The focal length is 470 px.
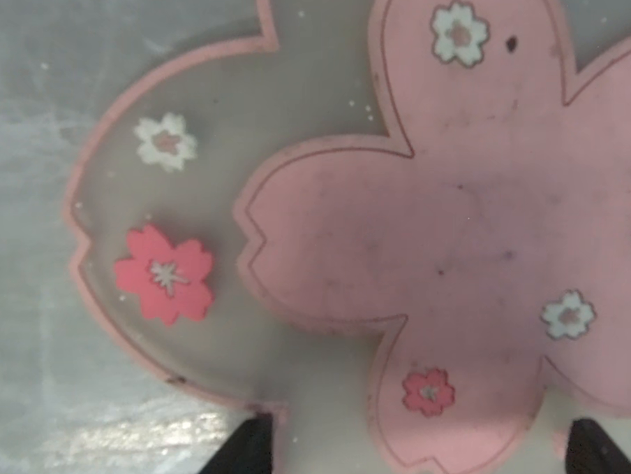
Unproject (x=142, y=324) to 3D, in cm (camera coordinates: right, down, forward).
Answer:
(-3.1, 1.5, 10.1)

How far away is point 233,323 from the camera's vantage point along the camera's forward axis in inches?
3.88

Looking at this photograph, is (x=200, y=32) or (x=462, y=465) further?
(x=462, y=465)

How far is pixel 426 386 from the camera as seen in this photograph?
0.323ft

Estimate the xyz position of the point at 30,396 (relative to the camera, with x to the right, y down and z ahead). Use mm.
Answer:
(-52, 27, 108)

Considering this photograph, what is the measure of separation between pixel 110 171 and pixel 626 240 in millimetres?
98

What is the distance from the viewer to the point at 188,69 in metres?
0.09

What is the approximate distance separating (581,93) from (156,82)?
2.99 inches

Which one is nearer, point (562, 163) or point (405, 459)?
point (562, 163)

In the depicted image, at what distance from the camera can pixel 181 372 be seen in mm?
103

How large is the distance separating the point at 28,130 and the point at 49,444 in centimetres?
5.8

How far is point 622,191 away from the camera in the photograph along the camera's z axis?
8.1cm

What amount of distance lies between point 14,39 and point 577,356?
0.12m

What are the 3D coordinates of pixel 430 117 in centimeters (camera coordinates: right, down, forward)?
(2.1, -2.0, 8.2)

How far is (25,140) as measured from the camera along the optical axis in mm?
92

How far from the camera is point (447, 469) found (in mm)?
104

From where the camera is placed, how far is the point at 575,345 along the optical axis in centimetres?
9.2

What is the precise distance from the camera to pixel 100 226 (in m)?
0.10

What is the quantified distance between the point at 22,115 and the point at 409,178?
0.07 meters

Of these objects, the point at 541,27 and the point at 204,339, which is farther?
the point at 204,339

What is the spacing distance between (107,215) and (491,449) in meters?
0.09
